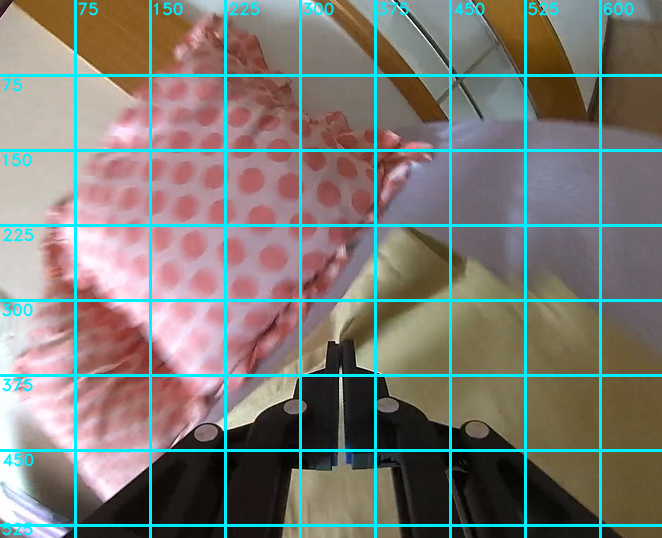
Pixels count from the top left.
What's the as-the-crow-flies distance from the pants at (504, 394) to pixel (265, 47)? 56 cm
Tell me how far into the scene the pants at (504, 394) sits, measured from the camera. 10 cm
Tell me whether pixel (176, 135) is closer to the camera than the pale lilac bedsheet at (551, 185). No
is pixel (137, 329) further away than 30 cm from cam Yes
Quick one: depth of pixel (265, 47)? 38 cm
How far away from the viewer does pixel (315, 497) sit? 16 cm
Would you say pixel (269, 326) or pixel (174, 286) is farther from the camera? Pixel (269, 326)
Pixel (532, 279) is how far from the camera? 13 cm
